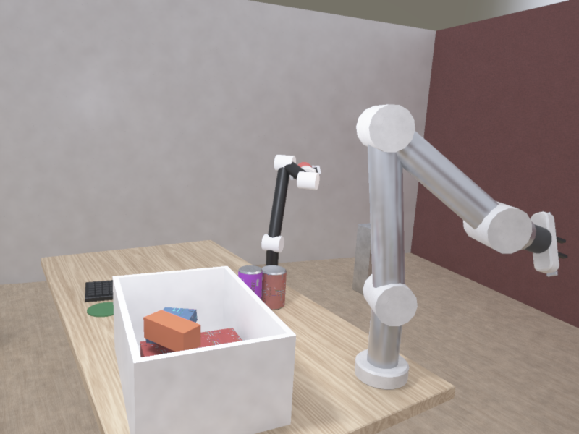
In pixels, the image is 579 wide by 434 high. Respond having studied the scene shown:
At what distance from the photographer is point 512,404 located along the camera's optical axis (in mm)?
2488

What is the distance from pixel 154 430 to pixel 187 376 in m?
0.095

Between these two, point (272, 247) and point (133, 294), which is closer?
point (133, 294)

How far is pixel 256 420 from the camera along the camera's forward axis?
0.762 metres

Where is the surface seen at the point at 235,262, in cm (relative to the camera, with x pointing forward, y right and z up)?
(166.3, -19.9, -16.9)

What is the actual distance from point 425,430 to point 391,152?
1897 mm

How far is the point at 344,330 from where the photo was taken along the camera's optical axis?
116.5cm

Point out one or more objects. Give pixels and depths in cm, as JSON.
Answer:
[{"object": "block", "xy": [171, 331], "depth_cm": 81.0}, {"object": "coaster", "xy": [101, 309], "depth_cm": 120.0}, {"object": "can", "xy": [273, 286], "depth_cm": 124.9}]

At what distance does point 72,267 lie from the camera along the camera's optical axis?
1.516m

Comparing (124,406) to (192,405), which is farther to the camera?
(124,406)

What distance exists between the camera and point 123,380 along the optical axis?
2.727ft

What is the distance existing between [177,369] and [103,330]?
19.85 inches

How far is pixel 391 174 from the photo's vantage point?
841mm

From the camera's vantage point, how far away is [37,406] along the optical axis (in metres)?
2.251

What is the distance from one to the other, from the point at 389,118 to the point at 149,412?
2.038 feet

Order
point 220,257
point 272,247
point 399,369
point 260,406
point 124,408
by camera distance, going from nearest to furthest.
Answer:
point 260,406
point 124,408
point 399,369
point 272,247
point 220,257

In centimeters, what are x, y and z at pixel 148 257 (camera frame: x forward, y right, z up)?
(167.4, -52.5, -14.9)

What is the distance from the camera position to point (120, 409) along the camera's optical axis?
0.808 meters
